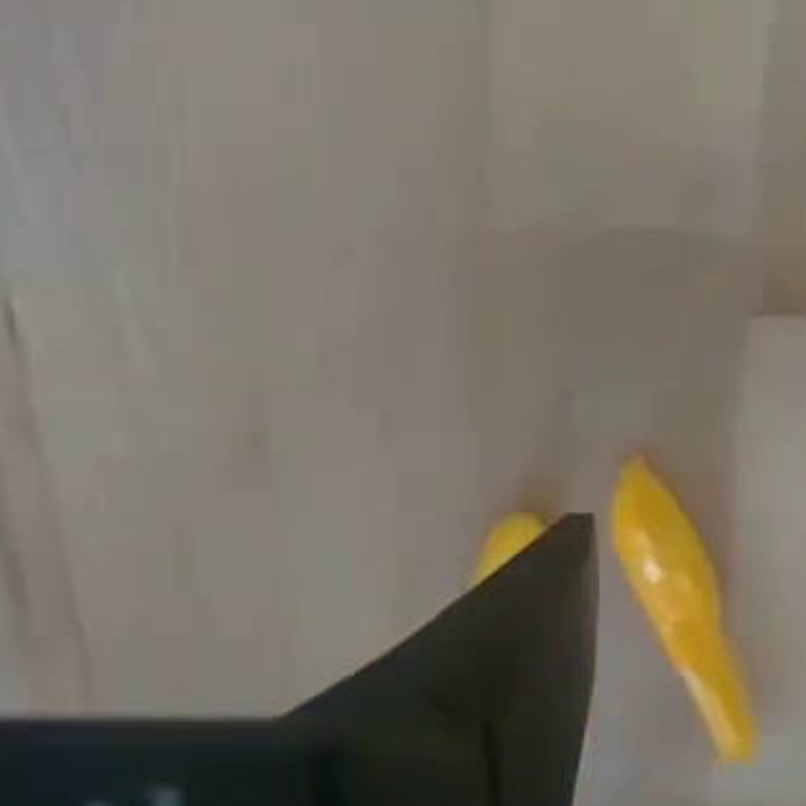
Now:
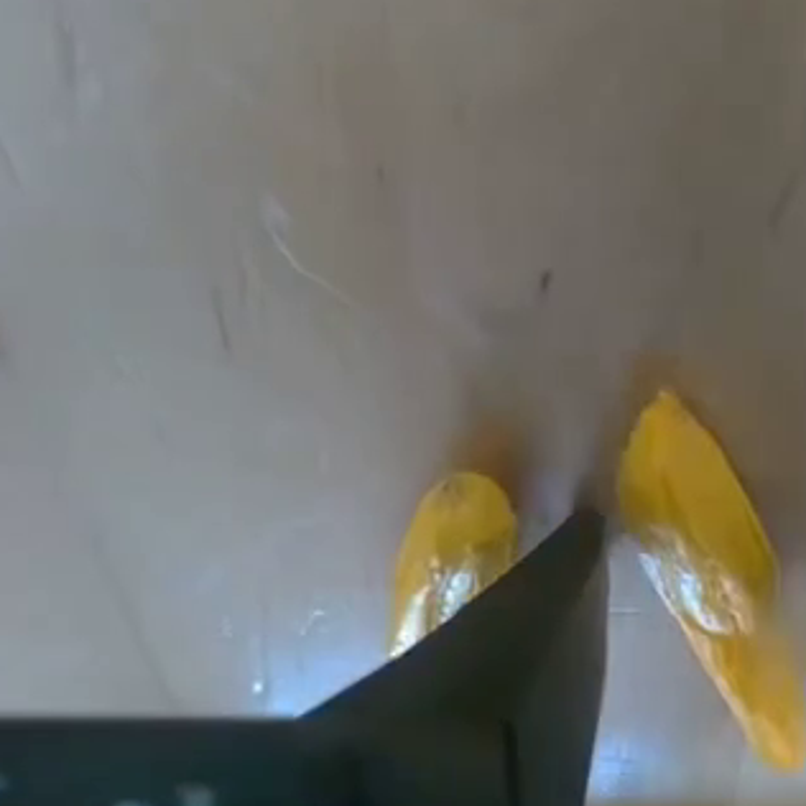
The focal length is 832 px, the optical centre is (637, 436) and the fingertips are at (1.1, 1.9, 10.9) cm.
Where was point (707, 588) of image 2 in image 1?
[670, 586]
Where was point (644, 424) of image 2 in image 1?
[623, 477]
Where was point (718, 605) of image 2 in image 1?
[677, 598]
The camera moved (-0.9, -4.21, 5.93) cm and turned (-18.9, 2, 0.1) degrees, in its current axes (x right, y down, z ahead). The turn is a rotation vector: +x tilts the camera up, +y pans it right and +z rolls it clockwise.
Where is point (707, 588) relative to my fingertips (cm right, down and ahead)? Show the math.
Same point in image 1: (670, 586)
Lens distortion: small
Without the rotation = (670, 586) rotated by (18.9, -2, -0.1) degrees = (641, 309)
Parallax in y = 309 - 588 = -279 px
Pixels from centre = 309 - 436 = -127 px
Depth = (focal length × move down - pixels from centre × move ahead) / parallax = (832 × (-4.21) - (-127) × 5.93) / (-279) = (-3502.72 - (-753.11)) / (-279) = -2749.61 / (-279) = 9.9 cm
Right of the camera = (x - centre x) × depth / focal length = (707 - 637) × 9.9 / 832 = 0.8 cm
Down from the camera = (y - centre y) × depth / focal length = (588 - 436) × 9.9 / 832 = 1.8 cm
Offset = (right, down, depth) - fingertips = (0.8, 1.8, 9.9) - (1.1, 1.9, 10.9) = (-0.3, -0.1, -1.0) cm
Would the fingertips close on that exact spot? yes
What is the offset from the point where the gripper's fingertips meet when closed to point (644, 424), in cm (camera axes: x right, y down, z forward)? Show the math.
Same point in image 1: (623, 477)
Lens distortion: small
Without the rotation = (623, 477) rotated by (18.9, -2, -0.1) degrees = (592, 196)
Parallax in y = 196 - 424 = -228 px
Pixels from centre = 196 - 436 = -240 px
Depth = (focal length × move down - pixels from centre × move ahead) / parallax = (832 × (-4.21) - (-240) × 5.93) / (-228) = (-3502.72 - (-1423.2)) / (-228) = -2079.52 / (-228) = 9.1 cm
Right of the camera = (x - centre x) × depth / focal length = (644 - 637) × 9.1 / 832 = 0.1 cm
Down from the camera = (y - centre y) × depth / focal length = (424 - 436) × 9.1 / 832 = -0.1 cm
Offset = (right, down, depth) - fingertips = (0.1, -0.1, 9.1) - (1.1, 1.9, 10.9) = (-1.0, -2.0, -1.8) cm
Would the fingertips close on that exact spot? no
